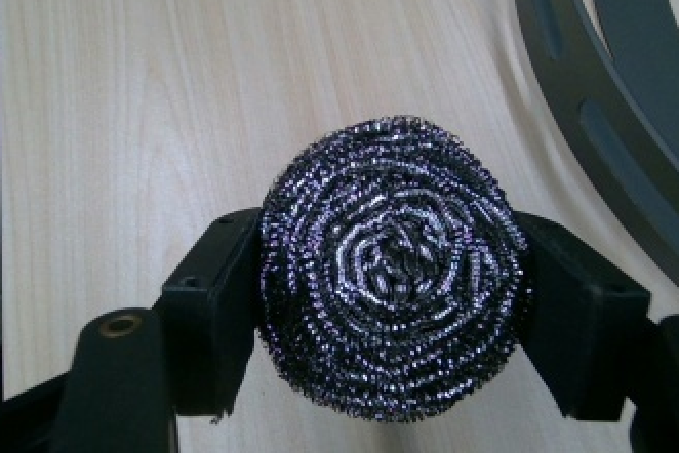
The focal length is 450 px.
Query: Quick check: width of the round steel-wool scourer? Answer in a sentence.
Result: To grasp the round steel-wool scourer, the gripper must open about 44 millimetres.
